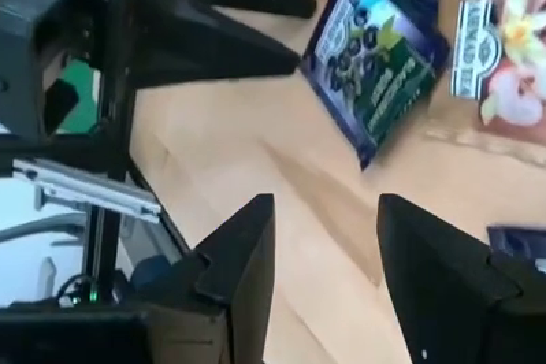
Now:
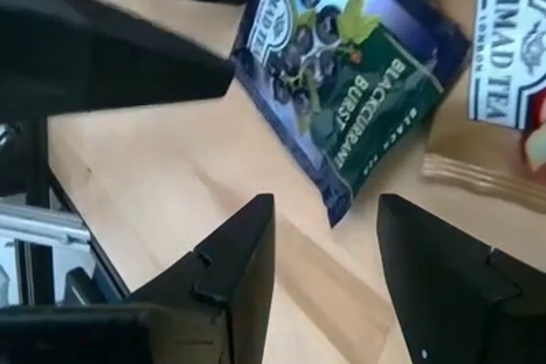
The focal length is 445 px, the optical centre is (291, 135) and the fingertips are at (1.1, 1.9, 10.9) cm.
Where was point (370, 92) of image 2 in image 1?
[393, 80]
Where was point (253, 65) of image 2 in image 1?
[318, 65]
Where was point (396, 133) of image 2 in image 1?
[407, 106]
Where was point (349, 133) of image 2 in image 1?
[378, 108]
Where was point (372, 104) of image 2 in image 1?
[394, 88]
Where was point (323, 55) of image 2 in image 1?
[366, 56]
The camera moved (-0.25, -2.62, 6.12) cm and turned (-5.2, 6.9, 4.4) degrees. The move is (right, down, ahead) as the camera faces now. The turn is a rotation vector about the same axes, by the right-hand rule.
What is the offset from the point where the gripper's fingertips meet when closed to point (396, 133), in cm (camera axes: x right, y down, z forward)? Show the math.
Match in image 1: (407, 106)
Lens distortion: small
Corrected for the turn = (407, 106) rotated by (5.2, -6.9, -4.4) degrees = (348, 60)
Parallax in y = 60 - 133 = -73 px
Pixels from centre = 60 - 135 = -75 px
Depth = (focal length * move down - pixels from centre * move ahead) / parallax = (445 * (-2.62) - (-75) * 6.12) / (-73) = (-1165.9 - (-459)) / (-73) = -706.9 / (-73) = 9.7 cm
Right of the camera = (x - centre x) * depth / focal length = (396 - 291) * 9.7 / 445 = 2.3 cm
Down from the camera = (y - centre y) * depth / focal length = (133 - 135) * 9.7 / 445 = 0.0 cm
Offset = (right, down, depth) - fingertips = (2.3, 0.0, 9.7) - (1.1, 1.9, 10.9) = (1.2, -1.9, -1.2) cm
Between the fingers? no
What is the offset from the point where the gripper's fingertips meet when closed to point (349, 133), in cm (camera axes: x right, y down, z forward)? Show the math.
Match in image 1: (378, 108)
Lens distortion: small
Corrected for the turn = (378, 108) rotated by (5.2, -6.9, -4.4) degrees = (320, 63)
Parallax in y = 63 - 133 = -70 px
Pixels from centre = 63 - 135 = -72 px
Depth = (focal length * move down - pixels from centre * move ahead) / parallax = (445 * (-2.62) - (-72) * 6.12) / (-70) = (-1165.9 - (-440.64)) / (-70) = -725.26 / (-70) = 10.4 cm
Right of the camera = (x - centre x) * depth / focal length = (349 - 291) * 10.4 / 445 = 1.4 cm
Down from the camera = (y - centre y) * depth / focal length = (133 - 135) * 10.4 / 445 = 0.0 cm
Offset = (right, down, depth) - fingertips = (1.4, 0.0, 10.4) - (1.1, 1.9, 10.9) = (0.3, -1.9, -0.5) cm
Between the fingers? no
